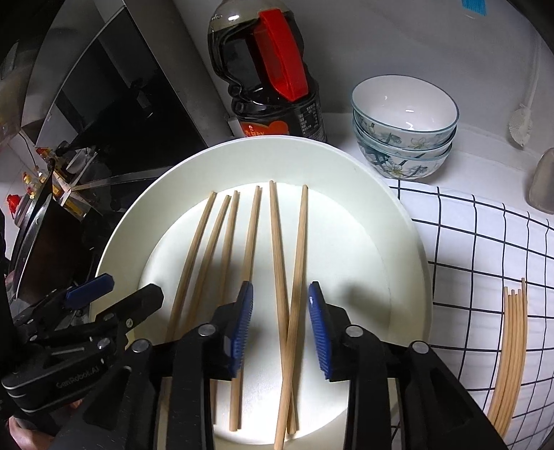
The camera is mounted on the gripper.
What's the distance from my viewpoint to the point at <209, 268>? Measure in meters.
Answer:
Estimated at 0.205m.
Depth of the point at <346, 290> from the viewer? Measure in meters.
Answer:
That's 0.161m.
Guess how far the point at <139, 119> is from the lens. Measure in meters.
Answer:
Approximately 0.270m.
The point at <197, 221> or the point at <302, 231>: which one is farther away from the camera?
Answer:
My answer is the point at <197, 221>.
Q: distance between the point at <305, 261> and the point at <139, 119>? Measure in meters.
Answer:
Best guess: 0.325m.
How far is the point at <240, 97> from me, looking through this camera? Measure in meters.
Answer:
Roughly 0.199m from the viewpoint.
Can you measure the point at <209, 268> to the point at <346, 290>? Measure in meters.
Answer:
About 0.128m, straight-line.
